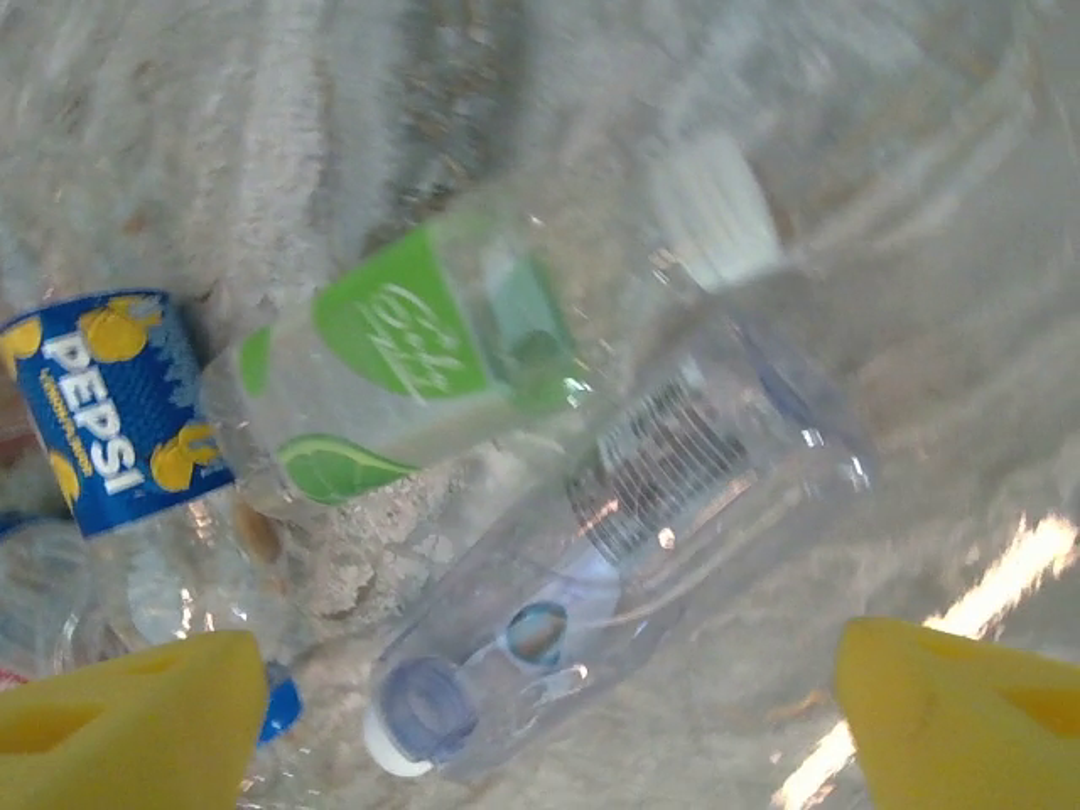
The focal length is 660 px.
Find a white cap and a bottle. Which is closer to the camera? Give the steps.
White cap: at (383, 751), depth ≈ 21.3 cm
Bottle: at (714, 481), depth ≈ 14.1 cm
Depths: 14.1 < 21.3
Closer to the camera: bottle
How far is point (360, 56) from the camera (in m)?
0.21
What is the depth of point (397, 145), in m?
0.21
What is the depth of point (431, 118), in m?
0.20
